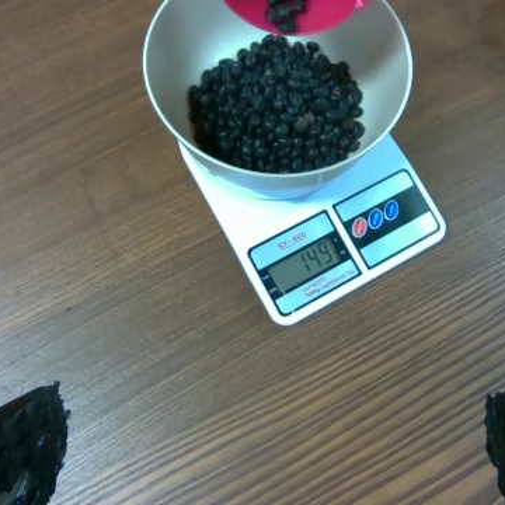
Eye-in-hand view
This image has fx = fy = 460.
forward reach from fingertips to the pink scoop at pixel (x=328, y=20) (m): 0.210
fingers closest to the scale at pixel (x=319, y=243) or the bowl at pixel (x=197, y=35): scale
claw alignment to the pink scoop at pixel (x=328, y=20) (m): 0.022 right / 0.078 up
